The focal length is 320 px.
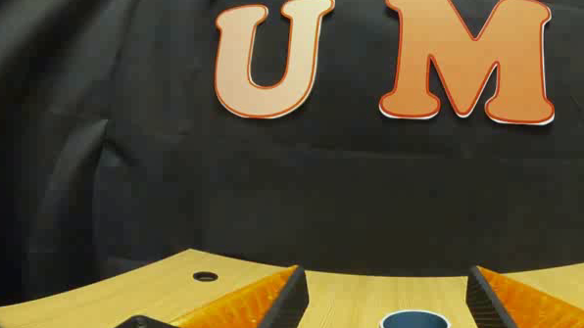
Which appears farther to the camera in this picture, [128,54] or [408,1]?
[128,54]

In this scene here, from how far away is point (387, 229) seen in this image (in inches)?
24.15

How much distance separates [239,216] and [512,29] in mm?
766

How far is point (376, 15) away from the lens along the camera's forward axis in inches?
22.81

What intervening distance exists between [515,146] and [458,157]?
0.128 meters

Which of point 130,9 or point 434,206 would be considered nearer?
point 434,206

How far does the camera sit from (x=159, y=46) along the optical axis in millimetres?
770

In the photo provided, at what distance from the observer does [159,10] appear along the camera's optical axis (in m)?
0.769

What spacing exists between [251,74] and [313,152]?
0.245 m

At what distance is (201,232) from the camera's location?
767 mm

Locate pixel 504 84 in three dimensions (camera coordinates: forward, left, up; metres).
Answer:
(0.485, -0.404, 0.173)

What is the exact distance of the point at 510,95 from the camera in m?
0.483

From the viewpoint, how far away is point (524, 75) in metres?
0.466

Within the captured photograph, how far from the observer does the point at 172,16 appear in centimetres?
75.3

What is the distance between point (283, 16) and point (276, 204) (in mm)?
478

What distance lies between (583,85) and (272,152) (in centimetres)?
67.5

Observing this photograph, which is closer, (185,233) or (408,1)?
(408,1)

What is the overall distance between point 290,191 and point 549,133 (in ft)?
1.833

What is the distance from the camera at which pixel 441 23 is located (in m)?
0.519

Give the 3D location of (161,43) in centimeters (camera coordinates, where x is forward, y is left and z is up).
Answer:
(76.7, 39.0, 35.6)

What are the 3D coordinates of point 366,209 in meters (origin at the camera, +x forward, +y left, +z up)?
(0.622, -0.149, -0.106)
